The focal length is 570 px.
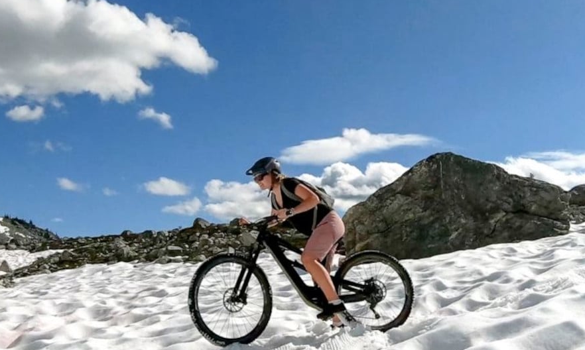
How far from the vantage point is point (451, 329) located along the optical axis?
5827 millimetres

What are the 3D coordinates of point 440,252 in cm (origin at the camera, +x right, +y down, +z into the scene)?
(370, 195, 1406)

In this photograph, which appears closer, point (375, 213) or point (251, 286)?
point (251, 286)

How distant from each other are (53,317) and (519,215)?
38.2 ft

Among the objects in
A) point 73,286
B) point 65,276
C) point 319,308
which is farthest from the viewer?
point 65,276

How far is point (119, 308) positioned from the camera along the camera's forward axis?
10.4 m

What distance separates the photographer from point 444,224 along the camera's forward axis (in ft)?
47.8

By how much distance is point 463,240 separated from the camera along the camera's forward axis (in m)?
14.3

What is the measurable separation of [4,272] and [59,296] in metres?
11.8

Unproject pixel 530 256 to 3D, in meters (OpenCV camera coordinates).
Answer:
(4.77, 1.63, 11.22)

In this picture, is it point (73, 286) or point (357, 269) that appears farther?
point (73, 286)

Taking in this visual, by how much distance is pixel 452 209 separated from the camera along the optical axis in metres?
14.8

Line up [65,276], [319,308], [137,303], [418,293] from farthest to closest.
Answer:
[65,276]
[137,303]
[418,293]
[319,308]

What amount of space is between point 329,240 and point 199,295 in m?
1.70

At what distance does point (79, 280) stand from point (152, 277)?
239 cm

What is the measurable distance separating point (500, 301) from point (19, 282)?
14761mm

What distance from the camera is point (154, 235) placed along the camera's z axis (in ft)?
118

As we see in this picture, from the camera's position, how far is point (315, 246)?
6715mm

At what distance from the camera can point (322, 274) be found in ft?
21.9

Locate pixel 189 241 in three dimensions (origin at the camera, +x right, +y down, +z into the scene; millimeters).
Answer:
(-5205, 3369, 28658)

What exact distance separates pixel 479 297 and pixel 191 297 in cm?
408

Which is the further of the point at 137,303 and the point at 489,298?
the point at 137,303

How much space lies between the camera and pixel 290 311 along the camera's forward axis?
337 inches
